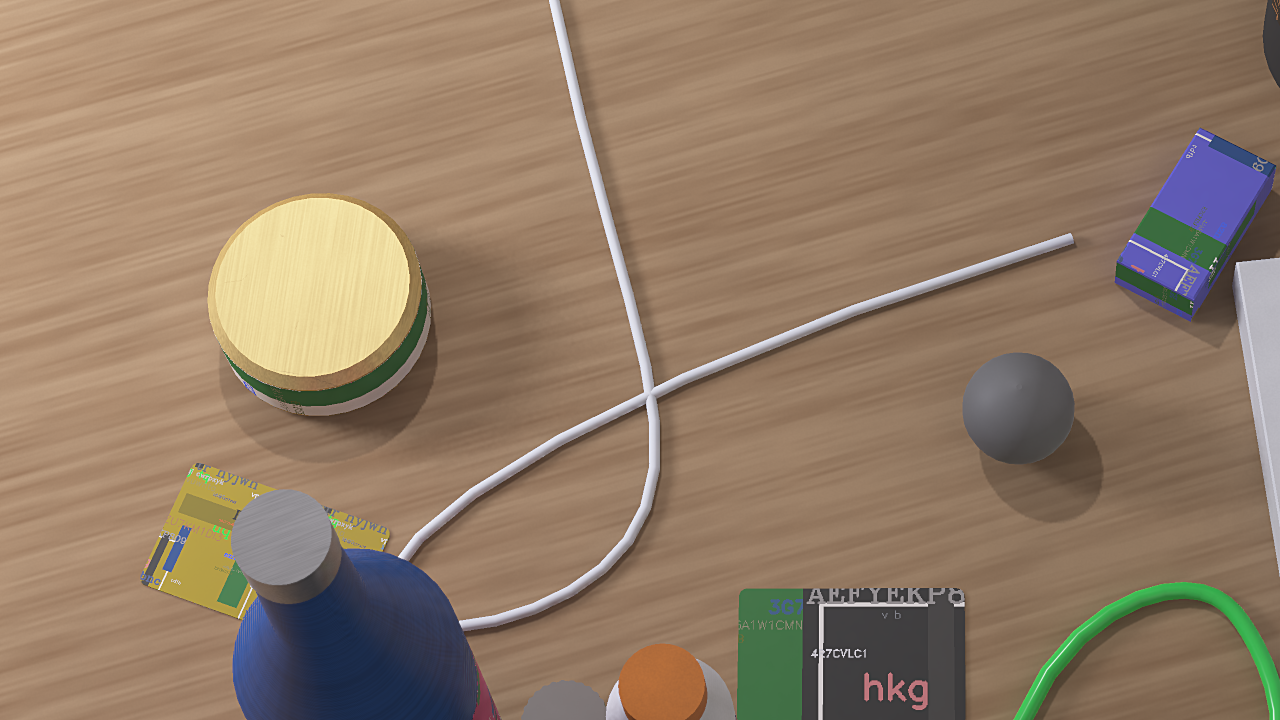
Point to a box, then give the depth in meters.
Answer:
(1195, 224), 1.303 meters

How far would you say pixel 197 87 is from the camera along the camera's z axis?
1.39 metres

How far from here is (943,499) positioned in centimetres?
129.1

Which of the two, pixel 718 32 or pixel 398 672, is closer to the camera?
pixel 398 672

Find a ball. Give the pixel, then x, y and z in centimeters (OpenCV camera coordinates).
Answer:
(1018, 408), at (14.2, 1.8, 125.9)

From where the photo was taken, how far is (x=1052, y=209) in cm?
133.5

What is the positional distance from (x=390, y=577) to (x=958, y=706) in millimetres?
282

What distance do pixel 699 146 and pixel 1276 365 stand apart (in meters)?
0.25

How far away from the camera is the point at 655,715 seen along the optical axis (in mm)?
1149

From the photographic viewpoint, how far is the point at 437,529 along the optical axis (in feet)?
4.27

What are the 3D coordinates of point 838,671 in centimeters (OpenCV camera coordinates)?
(7.5, 11.8, 126.7)

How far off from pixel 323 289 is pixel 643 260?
5.11 inches

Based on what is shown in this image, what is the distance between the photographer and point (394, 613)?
1.05 meters

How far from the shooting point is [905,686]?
1262 millimetres

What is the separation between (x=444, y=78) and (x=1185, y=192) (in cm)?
30.7

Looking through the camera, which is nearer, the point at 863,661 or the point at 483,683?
the point at 483,683

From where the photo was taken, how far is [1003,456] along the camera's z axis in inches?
50.05

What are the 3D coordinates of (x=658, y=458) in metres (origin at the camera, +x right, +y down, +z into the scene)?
(0.007, 0.038, 1.305)
